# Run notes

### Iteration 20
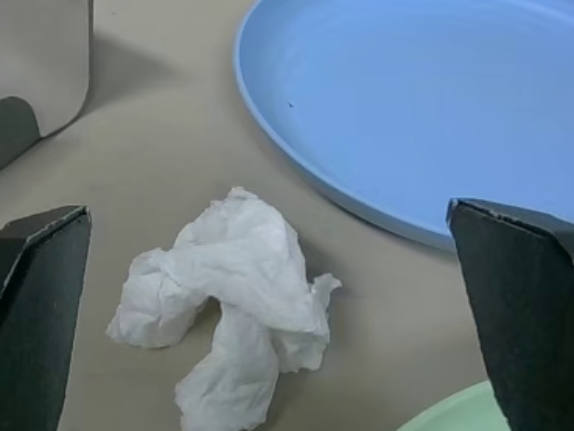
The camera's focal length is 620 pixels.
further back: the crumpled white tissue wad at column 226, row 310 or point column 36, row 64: point column 36, row 64
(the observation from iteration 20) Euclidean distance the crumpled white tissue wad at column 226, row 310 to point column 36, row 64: 5.9 in

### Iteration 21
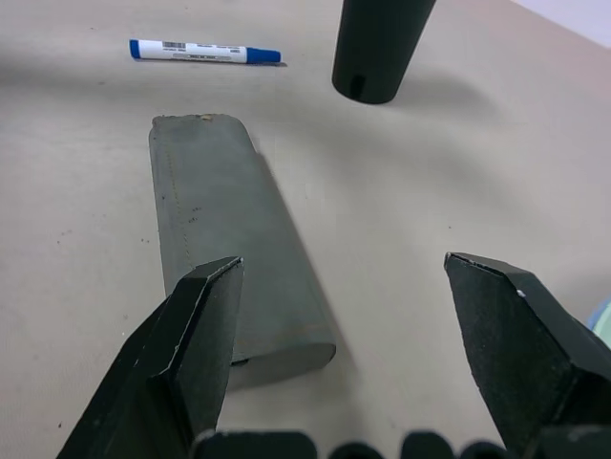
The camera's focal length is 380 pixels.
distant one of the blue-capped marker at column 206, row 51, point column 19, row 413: the blue-capped marker at column 206, row 51
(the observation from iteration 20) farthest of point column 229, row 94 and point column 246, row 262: point column 229, row 94
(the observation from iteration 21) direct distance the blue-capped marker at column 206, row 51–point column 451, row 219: 9.5 in
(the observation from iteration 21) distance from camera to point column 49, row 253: 6.8 in
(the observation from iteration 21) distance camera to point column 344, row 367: 6.3 in
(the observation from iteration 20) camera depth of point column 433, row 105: 10.2 in
